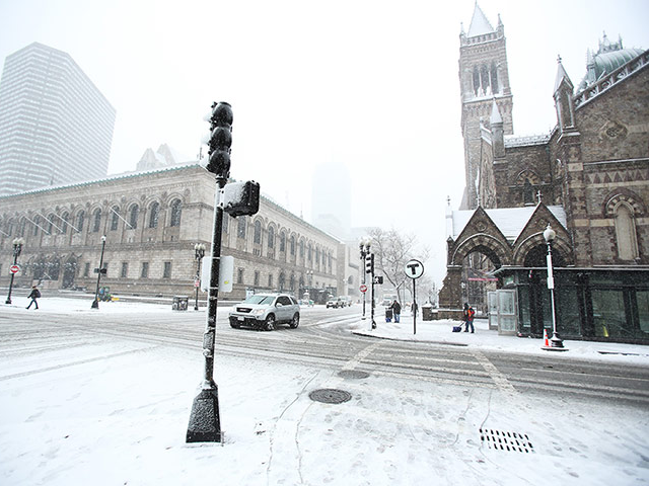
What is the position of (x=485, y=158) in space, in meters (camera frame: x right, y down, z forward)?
(17.16, -9.08, 34.43)

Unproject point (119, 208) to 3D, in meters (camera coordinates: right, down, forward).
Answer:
(-27.19, -4.60, 40.03)

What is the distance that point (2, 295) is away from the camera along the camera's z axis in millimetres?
36286

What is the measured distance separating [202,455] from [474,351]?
10.3 metres

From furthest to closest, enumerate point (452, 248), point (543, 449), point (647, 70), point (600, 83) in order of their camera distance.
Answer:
point (452, 248) → point (600, 83) → point (647, 70) → point (543, 449)

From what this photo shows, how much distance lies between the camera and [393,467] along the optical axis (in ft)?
9.83

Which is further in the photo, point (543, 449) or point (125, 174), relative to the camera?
point (125, 174)

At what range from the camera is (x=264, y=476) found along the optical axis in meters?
2.68

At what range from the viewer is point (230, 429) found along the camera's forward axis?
364 cm

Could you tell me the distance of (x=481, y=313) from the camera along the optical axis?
1305 inches

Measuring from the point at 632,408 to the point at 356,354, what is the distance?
5.88m

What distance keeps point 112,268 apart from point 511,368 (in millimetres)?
43960

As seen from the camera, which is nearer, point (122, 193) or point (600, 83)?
point (600, 83)

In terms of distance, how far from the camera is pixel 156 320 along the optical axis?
1714 centimetres

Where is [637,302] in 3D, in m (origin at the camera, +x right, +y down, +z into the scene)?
(12.63, 2.41, 13.28)

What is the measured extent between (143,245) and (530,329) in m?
39.3

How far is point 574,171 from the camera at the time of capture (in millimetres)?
16345

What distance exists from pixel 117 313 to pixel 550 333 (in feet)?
83.1

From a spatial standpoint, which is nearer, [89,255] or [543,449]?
[543,449]

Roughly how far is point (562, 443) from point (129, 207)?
46011 millimetres

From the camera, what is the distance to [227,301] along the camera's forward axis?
38491mm

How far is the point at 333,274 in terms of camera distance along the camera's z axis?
248 feet

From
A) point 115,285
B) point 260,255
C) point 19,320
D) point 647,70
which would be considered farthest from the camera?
point 260,255
